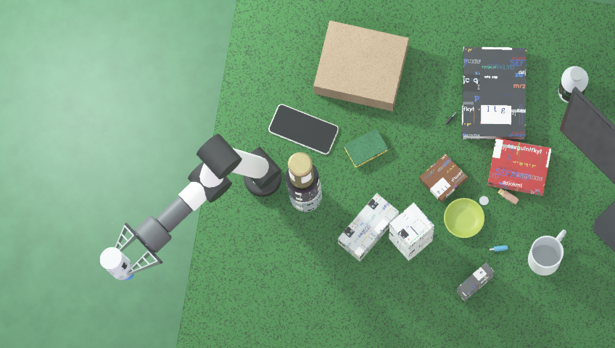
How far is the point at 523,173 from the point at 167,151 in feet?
3.609

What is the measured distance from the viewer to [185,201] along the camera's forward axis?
5.155 m

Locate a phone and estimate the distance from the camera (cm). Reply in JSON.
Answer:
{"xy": [303, 129], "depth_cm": 555.7}

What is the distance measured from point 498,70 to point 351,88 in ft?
1.137

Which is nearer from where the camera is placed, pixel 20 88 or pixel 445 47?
pixel 445 47

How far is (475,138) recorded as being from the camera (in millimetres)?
5546

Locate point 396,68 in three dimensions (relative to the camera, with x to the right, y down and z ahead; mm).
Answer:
(205, -243, 5514)

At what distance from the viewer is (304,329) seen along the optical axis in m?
5.465

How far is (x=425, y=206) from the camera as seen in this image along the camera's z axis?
5.519m

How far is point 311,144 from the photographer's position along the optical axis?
5549mm

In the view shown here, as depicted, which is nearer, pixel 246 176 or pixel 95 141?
pixel 246 176

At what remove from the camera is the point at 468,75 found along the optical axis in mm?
5547

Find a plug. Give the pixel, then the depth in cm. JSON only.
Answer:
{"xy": [508, 196], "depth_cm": 550.8}

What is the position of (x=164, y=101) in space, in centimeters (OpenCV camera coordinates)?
(-37.1, -18.9, 620.9)

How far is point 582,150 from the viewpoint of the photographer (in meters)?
5.370

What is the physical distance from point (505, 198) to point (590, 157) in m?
0.252

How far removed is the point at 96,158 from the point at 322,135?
2.806ft

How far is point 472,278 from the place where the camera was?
17.729 feet

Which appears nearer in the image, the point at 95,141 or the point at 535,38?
the point at 535,38
